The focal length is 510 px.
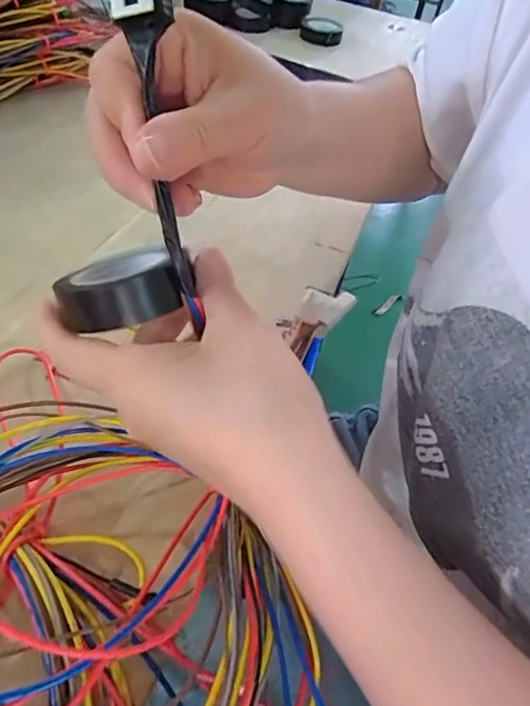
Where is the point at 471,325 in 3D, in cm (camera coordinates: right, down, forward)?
(9.5, -1.3, 23.7)

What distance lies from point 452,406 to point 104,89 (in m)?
0.203

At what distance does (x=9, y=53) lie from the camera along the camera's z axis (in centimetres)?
48.0

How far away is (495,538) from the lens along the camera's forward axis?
20.9 cm

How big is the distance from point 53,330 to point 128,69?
106mm

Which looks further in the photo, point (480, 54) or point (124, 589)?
point (480, 54)

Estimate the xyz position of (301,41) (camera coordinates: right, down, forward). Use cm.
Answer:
(5.3, -45.5, 72.5)

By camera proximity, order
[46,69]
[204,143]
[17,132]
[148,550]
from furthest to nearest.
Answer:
[46,69] → [17,132] → [148,550] → [204,143]

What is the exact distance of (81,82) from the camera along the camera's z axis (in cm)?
53.5

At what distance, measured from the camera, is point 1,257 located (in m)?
0.355

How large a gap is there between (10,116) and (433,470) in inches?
19.24

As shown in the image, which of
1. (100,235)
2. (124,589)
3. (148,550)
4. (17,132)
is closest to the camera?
(124,589)

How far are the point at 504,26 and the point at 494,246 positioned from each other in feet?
0.367

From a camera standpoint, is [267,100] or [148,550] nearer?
[267,100]

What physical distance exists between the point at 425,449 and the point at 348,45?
691 millimetres

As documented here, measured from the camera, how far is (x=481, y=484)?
0.736ft

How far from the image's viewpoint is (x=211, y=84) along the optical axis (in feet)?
0.648

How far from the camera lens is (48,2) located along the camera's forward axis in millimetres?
506

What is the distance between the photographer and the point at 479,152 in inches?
10.42

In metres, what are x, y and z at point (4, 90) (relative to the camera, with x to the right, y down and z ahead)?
(-0.258, -0.261, 0.488)

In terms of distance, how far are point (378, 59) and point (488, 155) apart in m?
0.580

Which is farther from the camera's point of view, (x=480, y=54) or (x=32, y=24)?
(x=32, y=24)

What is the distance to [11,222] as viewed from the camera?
381 millimetres
